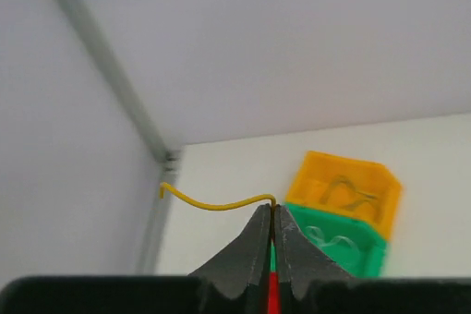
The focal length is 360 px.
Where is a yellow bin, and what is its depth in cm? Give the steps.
Location: (355, 188)
Opposite edges: (300, 170), (396, 207)
Apparent size = sqrt((396 - 300)**2 + (207 - 170)**2) = 103 px
Actual size ~ 18.2 cm
Depth = focal length * actual size / apparent size = 360 * 18.2 / 103 = 63.6 cm
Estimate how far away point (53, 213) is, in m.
0.513
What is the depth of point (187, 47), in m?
0.651
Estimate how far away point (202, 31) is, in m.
0.629
